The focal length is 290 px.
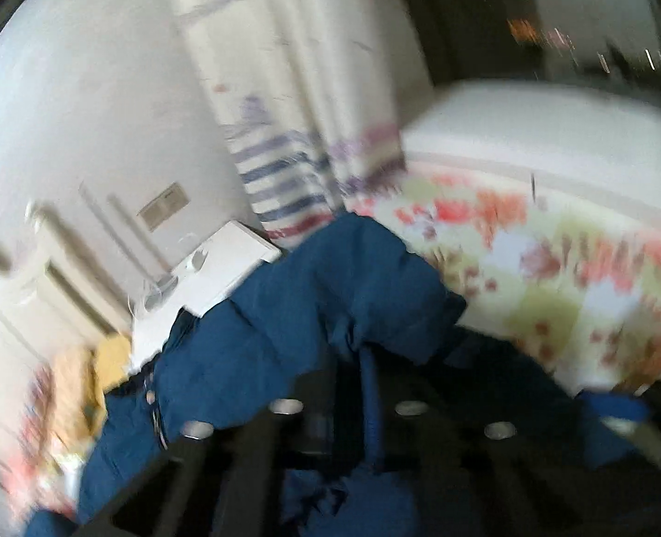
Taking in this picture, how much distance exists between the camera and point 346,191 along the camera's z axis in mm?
436

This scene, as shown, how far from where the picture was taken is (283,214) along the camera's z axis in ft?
2.492

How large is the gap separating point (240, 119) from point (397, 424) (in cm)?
75.0

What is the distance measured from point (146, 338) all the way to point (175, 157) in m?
0.589

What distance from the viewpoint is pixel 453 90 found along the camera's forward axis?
0.597 metres

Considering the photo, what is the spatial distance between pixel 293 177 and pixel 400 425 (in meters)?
0.724

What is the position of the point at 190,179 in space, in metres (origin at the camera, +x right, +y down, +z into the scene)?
(-0.489, -0.313, 0.882)

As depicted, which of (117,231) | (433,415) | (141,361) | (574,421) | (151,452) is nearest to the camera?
(433,415)

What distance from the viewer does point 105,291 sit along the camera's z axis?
0.781 m

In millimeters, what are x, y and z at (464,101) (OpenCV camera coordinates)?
(277, -361, 485)

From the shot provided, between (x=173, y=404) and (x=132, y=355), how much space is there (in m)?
0.626

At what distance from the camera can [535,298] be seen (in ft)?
0.654

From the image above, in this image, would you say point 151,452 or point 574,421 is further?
point 151,452

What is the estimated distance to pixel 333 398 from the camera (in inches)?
3.20

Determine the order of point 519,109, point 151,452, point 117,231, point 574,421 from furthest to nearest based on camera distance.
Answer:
1. point 117,231
2. point 519,109
3. point 151,452
4. point 574,421

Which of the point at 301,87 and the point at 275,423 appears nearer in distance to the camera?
the point at 275,423

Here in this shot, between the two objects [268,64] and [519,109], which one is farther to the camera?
[268,64]

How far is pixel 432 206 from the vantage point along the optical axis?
1.155 ft

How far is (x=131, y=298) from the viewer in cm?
87.1

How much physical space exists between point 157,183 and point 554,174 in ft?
3.400

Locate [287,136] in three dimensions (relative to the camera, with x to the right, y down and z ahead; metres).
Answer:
(-0.113, -0.337, 0.670)

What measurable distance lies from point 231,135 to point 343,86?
1.519ft

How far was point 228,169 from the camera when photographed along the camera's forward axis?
0.949 m
